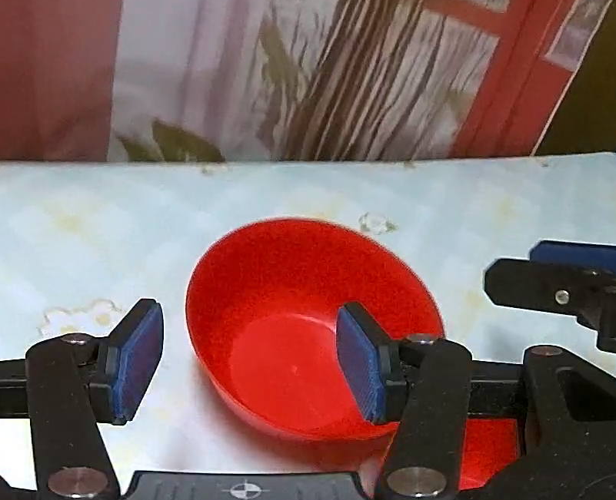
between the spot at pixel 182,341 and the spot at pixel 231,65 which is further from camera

The spot at pixel 231,65

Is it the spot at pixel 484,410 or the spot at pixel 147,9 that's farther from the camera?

The spot at pixel 147,9

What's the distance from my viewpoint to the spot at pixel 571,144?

Roughly 58.4 centimetres

